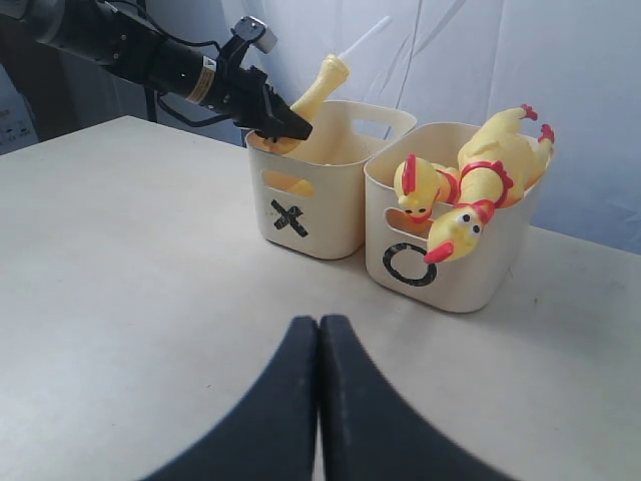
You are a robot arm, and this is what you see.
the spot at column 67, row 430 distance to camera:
436 mm
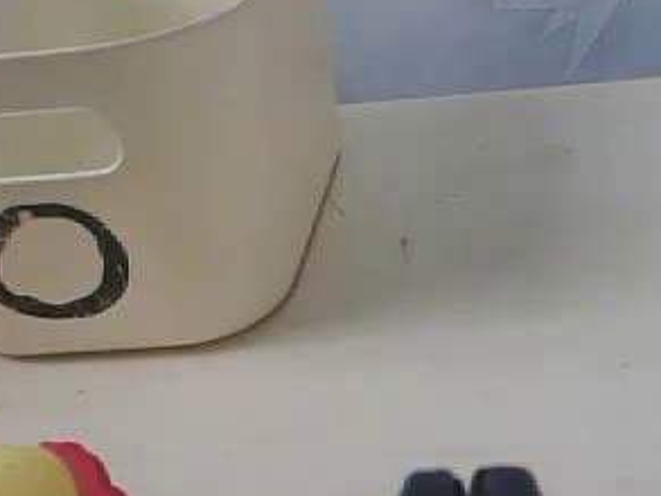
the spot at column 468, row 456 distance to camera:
403 mm
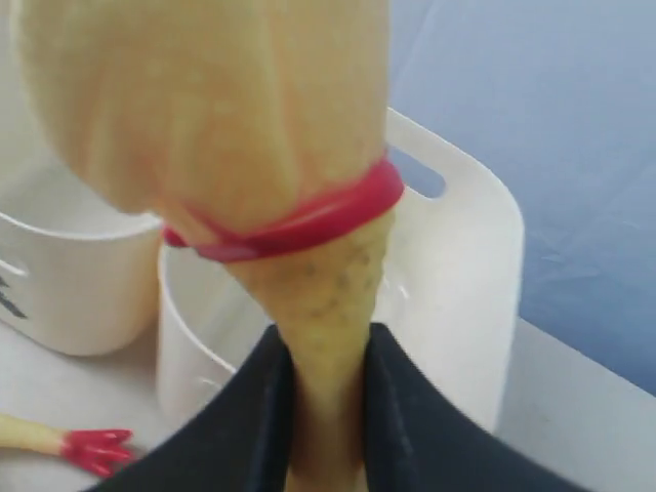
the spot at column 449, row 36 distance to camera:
501 mm
